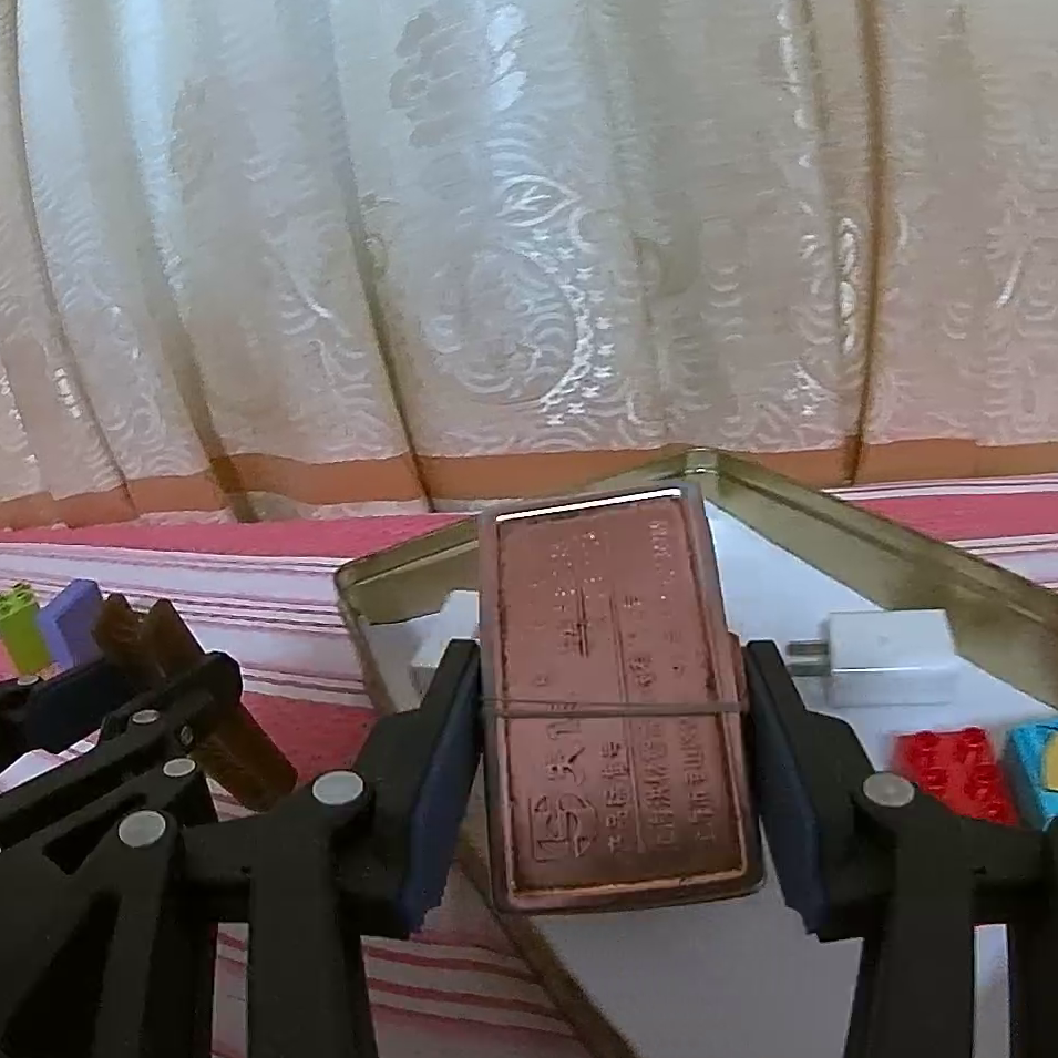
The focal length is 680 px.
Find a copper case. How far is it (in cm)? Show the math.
Location: (614, 756)
Opposite edges: (484, 712), (743, 686)
Size in the image = √((743 − 484)² + (712 − 686)²) = 260 px
Physical size ≈ 4.2 cm
Depth = focal length × physical size ÷ size in the image = 680 × 4.2 ÷ 260 = 11.0 cm
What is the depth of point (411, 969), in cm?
15.0
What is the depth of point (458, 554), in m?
0.295
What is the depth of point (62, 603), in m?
0.265
